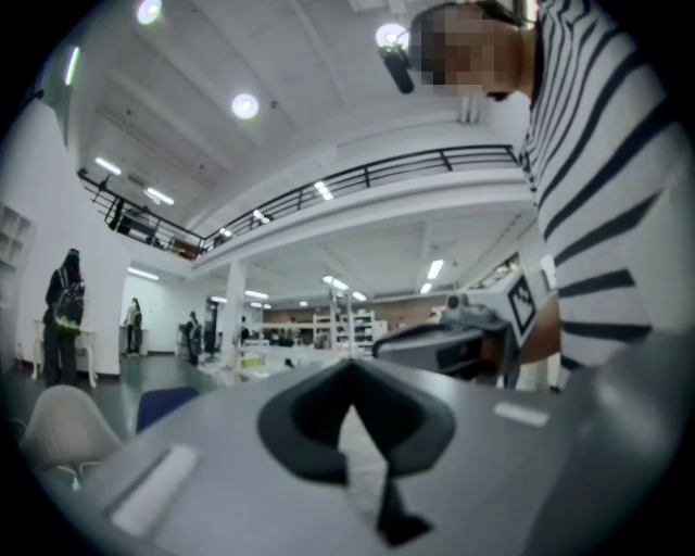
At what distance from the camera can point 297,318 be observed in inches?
285.02

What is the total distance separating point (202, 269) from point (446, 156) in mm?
5679

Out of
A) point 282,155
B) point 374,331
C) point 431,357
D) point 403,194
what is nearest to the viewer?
point 431,357

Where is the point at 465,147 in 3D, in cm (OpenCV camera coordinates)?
(187.9, -210.4, 186.8)

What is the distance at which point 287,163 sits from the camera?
140.02 inches

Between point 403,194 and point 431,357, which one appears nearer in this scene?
point 431,357

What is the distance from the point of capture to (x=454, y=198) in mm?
1606

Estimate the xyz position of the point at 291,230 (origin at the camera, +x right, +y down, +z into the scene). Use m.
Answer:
(-0.868, -0.723, 2.382)

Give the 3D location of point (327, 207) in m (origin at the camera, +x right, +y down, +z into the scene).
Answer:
(-0.284, -0.956, 2.122)

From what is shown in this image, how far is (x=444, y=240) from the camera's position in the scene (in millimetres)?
2924

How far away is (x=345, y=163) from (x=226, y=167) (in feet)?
14.505

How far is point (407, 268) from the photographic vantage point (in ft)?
13.867

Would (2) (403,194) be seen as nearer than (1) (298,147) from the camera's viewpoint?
Yes

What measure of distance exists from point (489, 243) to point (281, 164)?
538.4 centimetres

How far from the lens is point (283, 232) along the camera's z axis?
2434 mm

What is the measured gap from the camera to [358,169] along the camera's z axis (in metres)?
2.440

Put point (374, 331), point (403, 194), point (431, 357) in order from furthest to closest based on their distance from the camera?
point (374, 331)
point (403, 194)
point (431, 357)

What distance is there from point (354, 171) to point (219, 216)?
22.893 ft

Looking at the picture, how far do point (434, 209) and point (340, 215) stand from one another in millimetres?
1183

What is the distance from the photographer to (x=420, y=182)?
1731 mm

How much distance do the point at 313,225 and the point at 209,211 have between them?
531.3 cm

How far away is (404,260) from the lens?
3.694 metres

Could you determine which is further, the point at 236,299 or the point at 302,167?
the point at 302,167
